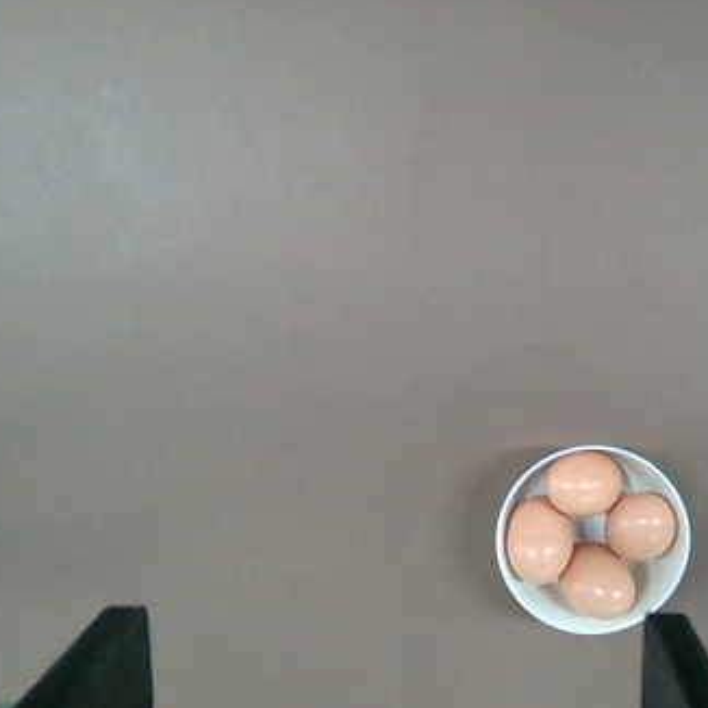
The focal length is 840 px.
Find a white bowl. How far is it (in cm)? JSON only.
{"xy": [659, 576], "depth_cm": 52.5}
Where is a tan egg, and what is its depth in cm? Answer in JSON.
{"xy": [596, 583], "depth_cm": 50.7}
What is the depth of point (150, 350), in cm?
55.5
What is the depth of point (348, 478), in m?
0.56
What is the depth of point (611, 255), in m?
0.55
